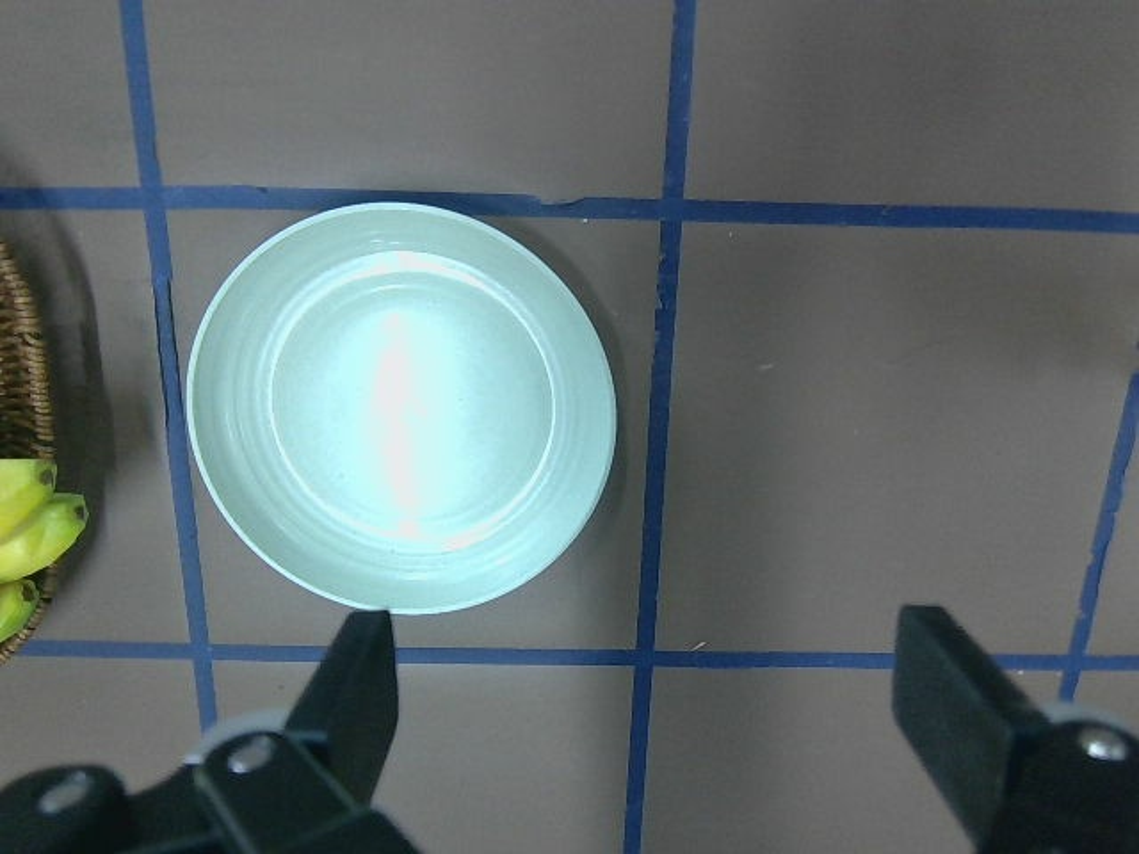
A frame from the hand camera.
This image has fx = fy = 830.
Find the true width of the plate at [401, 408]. Around 19.9 centimetres
